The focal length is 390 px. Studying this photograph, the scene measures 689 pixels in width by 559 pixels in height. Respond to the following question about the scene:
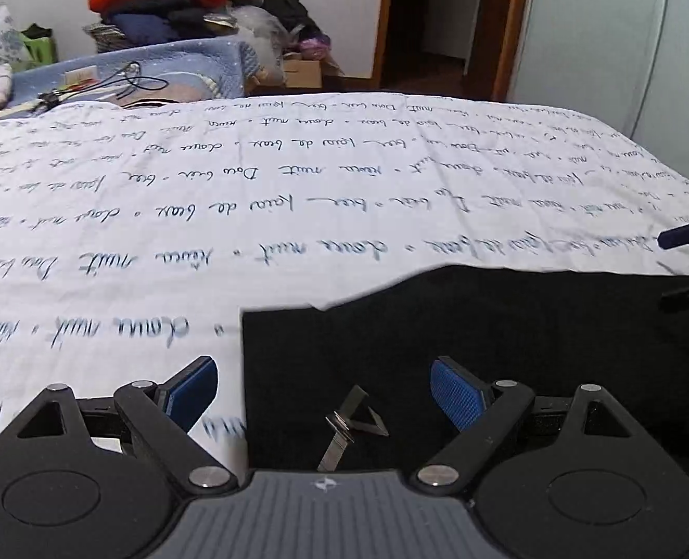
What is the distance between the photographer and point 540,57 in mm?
1199

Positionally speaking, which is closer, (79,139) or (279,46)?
(79,139)

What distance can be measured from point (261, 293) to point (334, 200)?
0.122 metres

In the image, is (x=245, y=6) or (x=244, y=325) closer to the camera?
(x=244, y=325)

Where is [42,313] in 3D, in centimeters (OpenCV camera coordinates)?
(-19.8, 2.4, 19.9)

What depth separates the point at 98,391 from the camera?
6.71 inches

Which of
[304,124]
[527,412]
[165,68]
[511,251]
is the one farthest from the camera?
[165,68]

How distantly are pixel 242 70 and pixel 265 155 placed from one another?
78.9cm

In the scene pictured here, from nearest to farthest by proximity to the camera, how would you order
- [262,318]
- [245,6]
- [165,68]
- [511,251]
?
[262,318]
[511,251]
[165,68]
[245,6]

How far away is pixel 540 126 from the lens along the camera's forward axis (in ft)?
1.823

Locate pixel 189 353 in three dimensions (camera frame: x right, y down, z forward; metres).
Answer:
(-0.084, 0.041, 0.198)

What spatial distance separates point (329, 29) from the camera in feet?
6.945

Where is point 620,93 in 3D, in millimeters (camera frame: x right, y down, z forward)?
(821, -535, 833)

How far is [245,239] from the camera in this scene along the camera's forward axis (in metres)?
0.276

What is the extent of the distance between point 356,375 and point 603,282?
0.222m

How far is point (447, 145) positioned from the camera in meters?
0.446

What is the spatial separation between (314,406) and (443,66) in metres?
3.742

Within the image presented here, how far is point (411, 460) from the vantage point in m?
0.162

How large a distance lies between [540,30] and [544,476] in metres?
1.669

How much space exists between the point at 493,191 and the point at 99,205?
37.7 cm

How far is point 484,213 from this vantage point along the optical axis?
33.6 cm

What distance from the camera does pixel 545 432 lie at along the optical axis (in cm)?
8.9

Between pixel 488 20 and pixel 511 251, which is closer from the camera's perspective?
pixel 511 251
